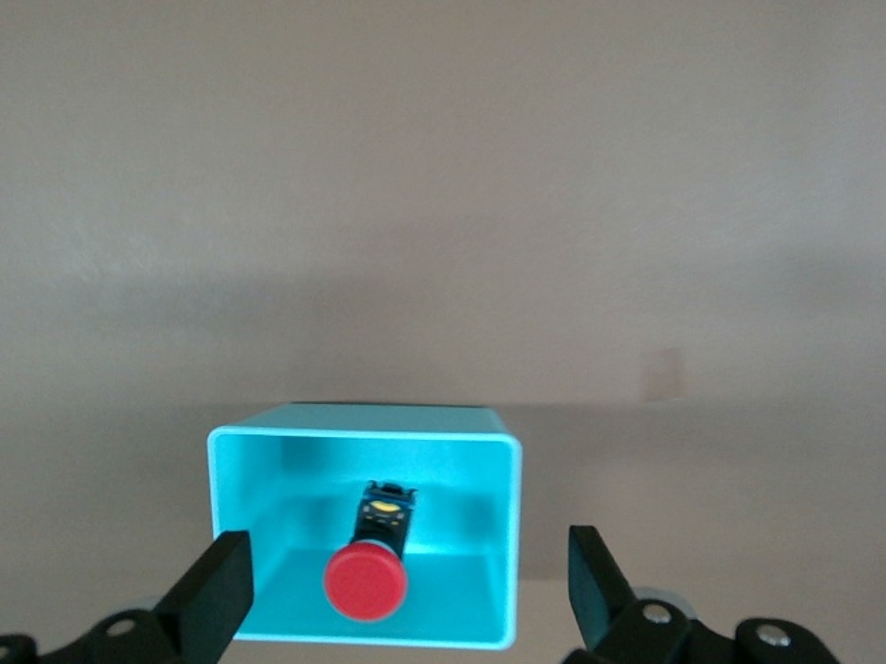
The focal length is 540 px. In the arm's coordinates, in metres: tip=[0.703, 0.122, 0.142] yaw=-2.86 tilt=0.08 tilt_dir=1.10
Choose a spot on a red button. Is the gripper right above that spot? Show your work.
Red button: at (364, 581)
Going straight down, the gripper lands at: (439, 426)
Gap right in the image ~ -0.033 m
Gap up in the image ~ -0.059 m
Image right, in the arm's axes = (cos(yaw), sin(yaw)) = (cos(-2.86), sin(-2.86)) = (-0.961, -0.278)
Image up, in the arm's axes = (-sin(yaw), cos(yaw)) = (0.278, -0.961)
Move = gap right * image right + gap up * image up = -0.033 * (-0.961, -0.278) + (-0.059) * (0.278, -0.961) = (0.015, 0.066) m
Target = tip + move = (0.703, 0.122) + (0.015, 0.066) = (0.718, 0.188) m
Length of the move = sqrt(0.015**2 + 0.066**2) = 0.068 m
Lined up (within 0.02 m)? 0.068 >= 0.02, so no
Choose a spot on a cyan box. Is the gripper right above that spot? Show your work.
Cyan box: at (505, 541)
Going straight down, the gripper lands at: (439, 426)
Gap right in the image ~ 0.033 m
Gap up in the image ~ -0.049 m
Image right, in the arm's axes = (cos(yaw), sin(yaw)) = (cos(-2.86), sin(-2.86)) = (-0.961, -0.278)
Image up, in the arm's axes = (-sin(yaw), cos(yaw)) = (0.278, -0.961)
Move = gap right * image right + gap up * image up = 0.033 * (-0.961, -0.278) + (-0.049) * (0.278, -0.961) = (-0.045, 0.038) m
Target = tip + move = (0.703, 0.122) + (-0.045, 0.038) = (0.658, 0.160) m
Length of the move = sqrt((-0.045)**2 + 0.038**2) = 0.059 m
Lined up (within 0.02 m)? 0.059 >= 0.02, so no
